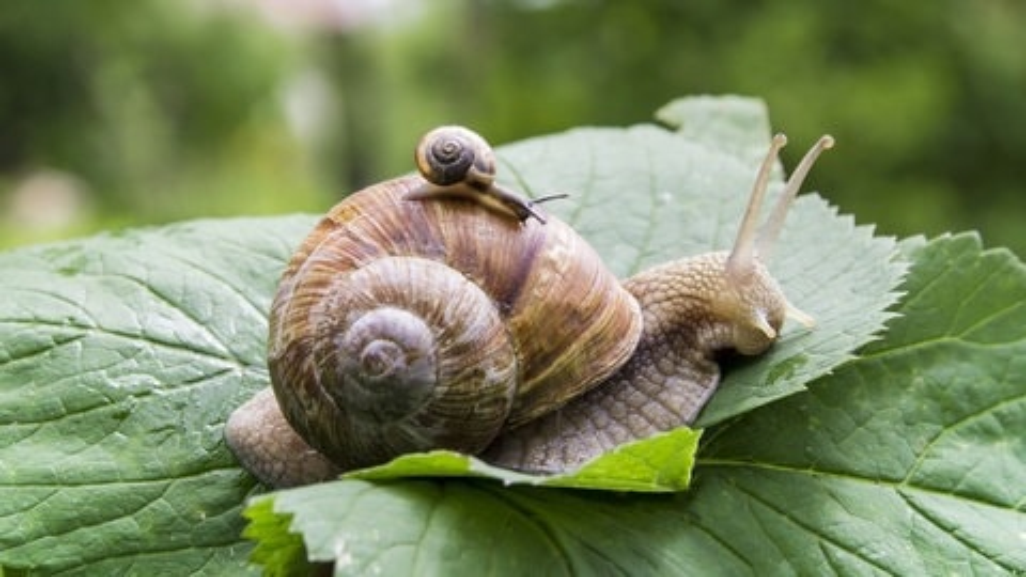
How far back from the lens is the brown shell @ x=488, y=257?
Options: 68.1 cm | 118.4 cm | 39.2 cm | 22.5 cm
Answer:
22.5 cm
Along the viewing direction, how far away is the point at x=1024, y=392?
Options: 23.8 cm | 13.9 cm | 70.4 cm | 41.0 cm
Answer:
23.8 cm
please estimate depth for the point at x=383, y=443
Options: 10.2 cm | 103.5 cm | 47.8 cm | 22.1 cm
Answer:
22.1 cm
